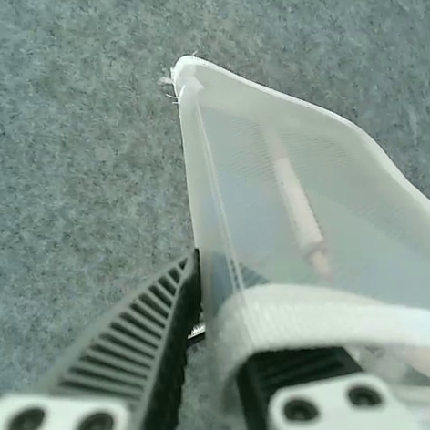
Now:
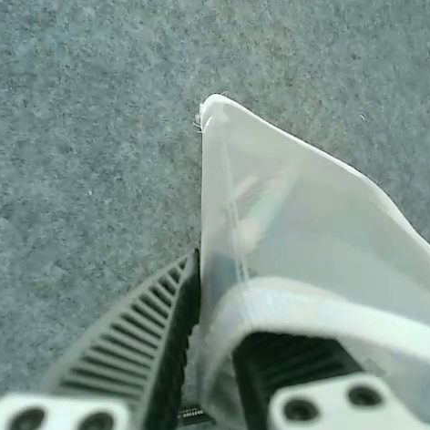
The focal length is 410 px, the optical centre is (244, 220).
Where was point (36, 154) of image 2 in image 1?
out of view
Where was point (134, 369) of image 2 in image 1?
on the gripper
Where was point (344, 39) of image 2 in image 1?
out of view
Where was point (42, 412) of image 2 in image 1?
on the gripper
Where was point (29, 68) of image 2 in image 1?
out of view
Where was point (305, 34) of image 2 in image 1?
out of view
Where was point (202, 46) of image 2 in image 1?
out of view
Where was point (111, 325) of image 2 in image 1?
on the gripper
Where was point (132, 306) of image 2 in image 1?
on the gripper
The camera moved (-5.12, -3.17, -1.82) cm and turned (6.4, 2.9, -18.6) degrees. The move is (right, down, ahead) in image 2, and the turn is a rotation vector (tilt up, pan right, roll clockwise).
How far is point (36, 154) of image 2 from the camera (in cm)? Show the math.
Match in image 1: out of view, so can't triangulate
Depth by eye ~ 22.7 cm
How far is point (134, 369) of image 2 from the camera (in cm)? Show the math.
Match in image 1: it moves with the camera, so can't triangulate
Depth by eye ~ 8.3 cm
